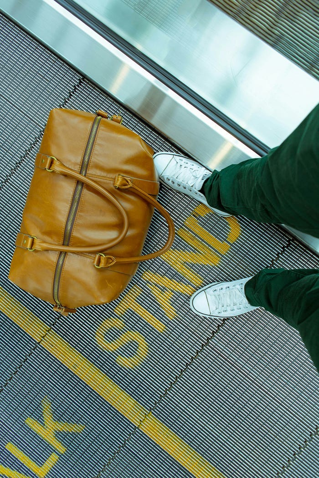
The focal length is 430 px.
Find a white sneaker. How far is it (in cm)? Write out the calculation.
Location: (183, 175)
Endpoints: (156, 153), (231, 214)
Size in the image = √((231 − 156)² + (214 − 153)²) = 97 px
True size ≈ 25.8 cm
Distance = focal length × true size ÷ size in the image = 430 × 25.8 ÷ 97 = 114.4 cm
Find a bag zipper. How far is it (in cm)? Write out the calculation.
Location: (74, 208)
Endpoints: (55, 302), (97, 116)
Size in the image = √((97 − 55)² + (302 − 116)²) = 191 px
True size ≈ 44.0 cm
Distance = focal length × true size ÷ size in the image = 430 × 44.0 ÷ 191 = 99.1 cm
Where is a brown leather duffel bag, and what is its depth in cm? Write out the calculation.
Location: (86, 212)
Endpoints: (64, 314), (106, 114)
Size in the image = √((106 − 64)² + (314 − 114)²) = 204 px
True size ≈ 47.6 cm
Distance = focal length × true size ÷ size in the image = 430 × 47.6 ÷ 204 = 100.3 cm
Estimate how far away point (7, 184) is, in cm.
123.1
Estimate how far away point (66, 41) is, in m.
1.144
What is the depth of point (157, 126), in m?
1.168
